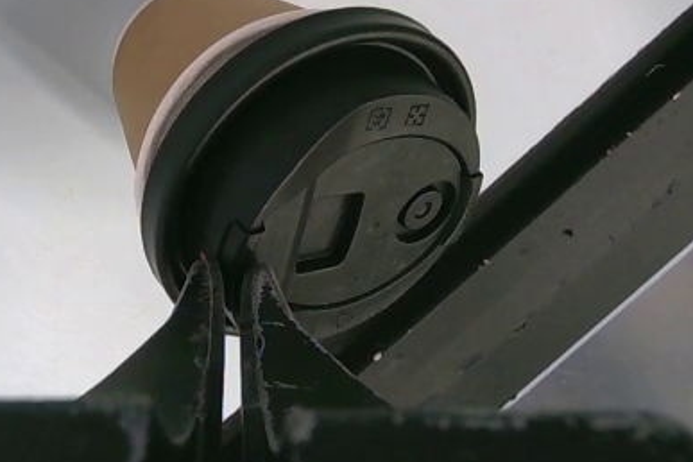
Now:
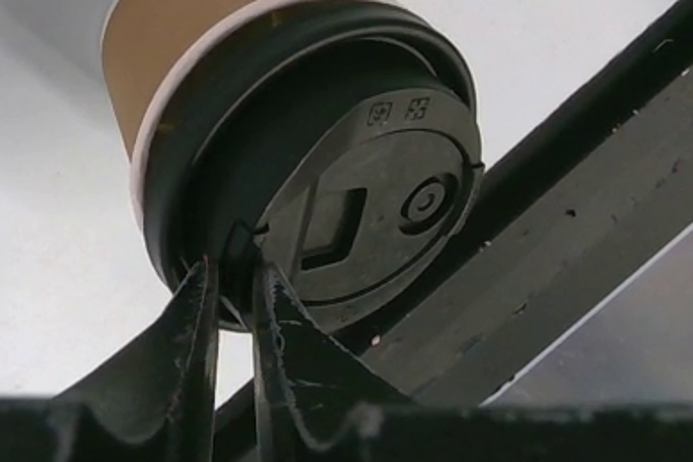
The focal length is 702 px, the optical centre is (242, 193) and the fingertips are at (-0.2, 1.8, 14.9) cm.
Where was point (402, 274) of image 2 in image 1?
[397, 282]
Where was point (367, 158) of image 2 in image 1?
[365, 163]
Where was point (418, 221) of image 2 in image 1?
[415, 229]
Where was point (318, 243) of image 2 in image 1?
[314, 247]
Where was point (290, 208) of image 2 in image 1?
[287, 210]
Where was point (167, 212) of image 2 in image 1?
[164, 213]
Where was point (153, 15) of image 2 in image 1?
[159, 39]
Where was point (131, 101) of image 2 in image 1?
[138, 114]
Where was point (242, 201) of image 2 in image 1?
[238, 201]
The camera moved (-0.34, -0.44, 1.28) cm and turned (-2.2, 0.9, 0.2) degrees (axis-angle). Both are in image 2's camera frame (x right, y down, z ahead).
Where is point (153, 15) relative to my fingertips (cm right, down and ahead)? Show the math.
In image 1: (159, 39)
Lens distortion: small
Without the rotation = (159, 39) rotated by (2.2, -0.9, -0.2) degrees = (146, 10)
Parallax in x = 146 − 153 = -7 px, too small to triangulate
Depth by eye ≈ 19.3 cm
Right of the camera = (x − centre x) × depth / focal length = (153 − 242) × 19.3 / 702 = -2.4 cm
Down from the camera = (y − centre y) × depth / focal length = (15 − 193) × 19.3 / 702 = -4.9 cm
From the fingertips = (right, down, depth) − fingertips = (-2.4, -4.9, 19.3) − (-0.2, 1.8, 14.9) = (-2.2, -6.7, 4.4) cm
Between the fingers? no
